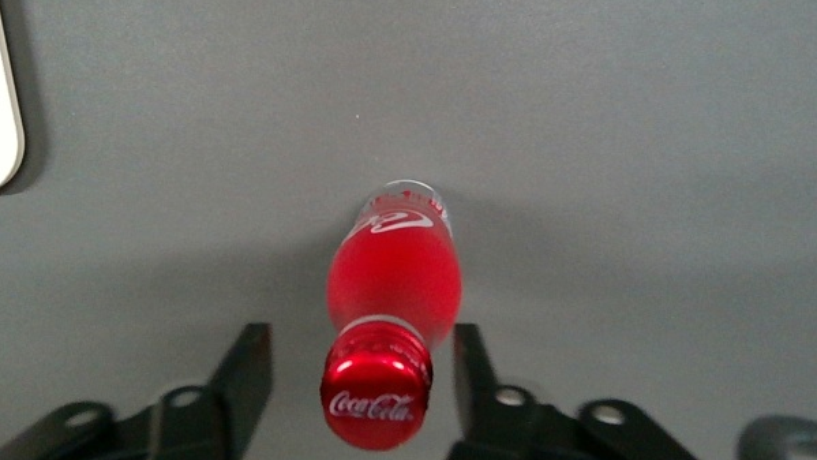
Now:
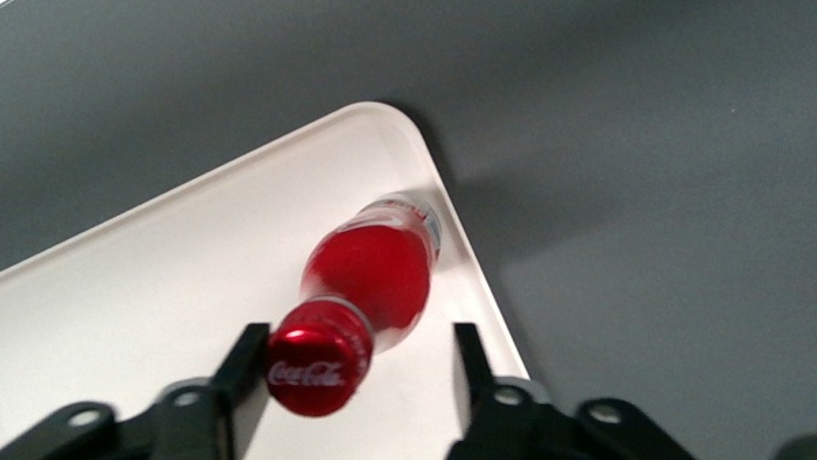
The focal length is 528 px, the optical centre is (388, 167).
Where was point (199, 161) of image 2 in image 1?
out of view
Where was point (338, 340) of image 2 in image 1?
moved
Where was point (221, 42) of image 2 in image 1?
out of view
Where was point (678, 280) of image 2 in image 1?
[168, 1]
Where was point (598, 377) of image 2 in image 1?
[72, 78]
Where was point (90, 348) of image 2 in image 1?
out of view
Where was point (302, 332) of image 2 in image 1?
moved
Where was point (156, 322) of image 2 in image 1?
out of view
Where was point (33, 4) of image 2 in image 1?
out of view
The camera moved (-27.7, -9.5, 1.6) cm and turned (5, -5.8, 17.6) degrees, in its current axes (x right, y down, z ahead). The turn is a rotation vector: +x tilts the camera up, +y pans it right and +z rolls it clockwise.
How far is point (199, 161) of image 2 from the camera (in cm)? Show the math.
Match in image 1: out of view, so can't triangulate
Depth by eye ~ 32.8 cm
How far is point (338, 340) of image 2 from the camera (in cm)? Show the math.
Match in image 1: it moved, so can't triangulate
Depth by eye ~ 13.2 cm
